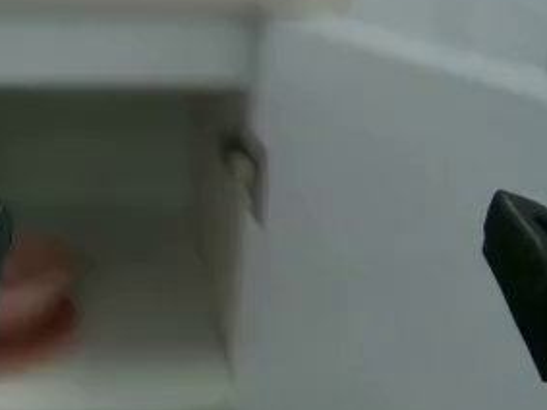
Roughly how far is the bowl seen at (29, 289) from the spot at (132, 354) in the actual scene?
12.2 cm
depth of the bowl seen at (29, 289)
59.5 cm
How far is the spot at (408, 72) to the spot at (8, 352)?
47.4 cm
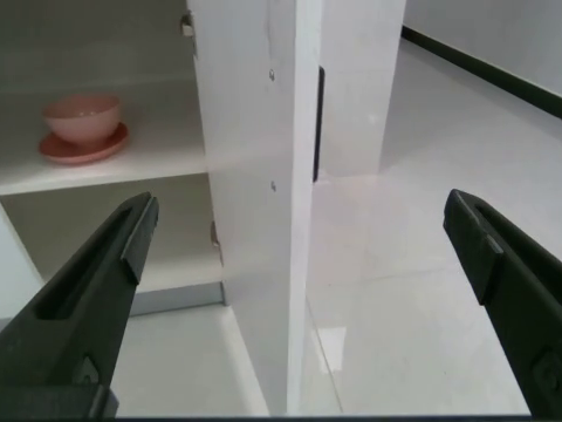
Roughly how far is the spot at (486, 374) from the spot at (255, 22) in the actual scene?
83.7 cm
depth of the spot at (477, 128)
162.4 cm
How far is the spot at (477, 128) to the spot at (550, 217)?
55.9 cm
